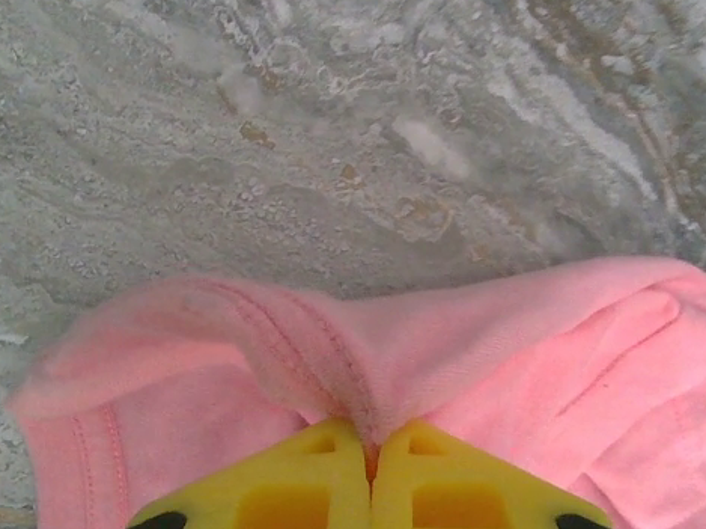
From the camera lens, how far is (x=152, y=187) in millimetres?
180

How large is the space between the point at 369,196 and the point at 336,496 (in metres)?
0.141

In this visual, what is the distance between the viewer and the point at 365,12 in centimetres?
20.6

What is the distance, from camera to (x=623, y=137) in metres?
0.237

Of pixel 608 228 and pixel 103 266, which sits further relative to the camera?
pixel 608 228

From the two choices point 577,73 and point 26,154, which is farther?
point 577,73

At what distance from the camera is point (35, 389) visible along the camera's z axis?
159mm

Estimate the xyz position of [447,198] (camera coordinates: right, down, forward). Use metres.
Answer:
(0.034, -0.024, 0.210)

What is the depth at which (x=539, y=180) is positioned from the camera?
8.78 inches

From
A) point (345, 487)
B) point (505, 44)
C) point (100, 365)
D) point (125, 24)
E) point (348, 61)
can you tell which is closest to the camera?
point (345, 487)

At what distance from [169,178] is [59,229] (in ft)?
0.113

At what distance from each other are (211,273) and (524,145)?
0.411 feet

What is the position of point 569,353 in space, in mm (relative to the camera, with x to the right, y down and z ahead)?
(69, 28, 189)

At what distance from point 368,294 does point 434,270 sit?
2.6 cm

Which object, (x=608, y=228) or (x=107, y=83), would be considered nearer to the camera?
(x=107, y=83)

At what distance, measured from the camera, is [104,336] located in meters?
0.159

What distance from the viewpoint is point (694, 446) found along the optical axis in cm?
21.2

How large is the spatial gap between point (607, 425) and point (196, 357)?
138 mm

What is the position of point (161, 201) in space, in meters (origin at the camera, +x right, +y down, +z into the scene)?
(-0.058, -0.019, 0.180)

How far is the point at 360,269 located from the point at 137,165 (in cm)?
7.7

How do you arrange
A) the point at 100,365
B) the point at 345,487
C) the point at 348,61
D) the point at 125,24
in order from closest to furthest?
the point at 345,487 < the point at 100,365 < the point at 125,24 < the point at 348,61

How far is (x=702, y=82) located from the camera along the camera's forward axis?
0.254 metres

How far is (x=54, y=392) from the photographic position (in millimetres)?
159
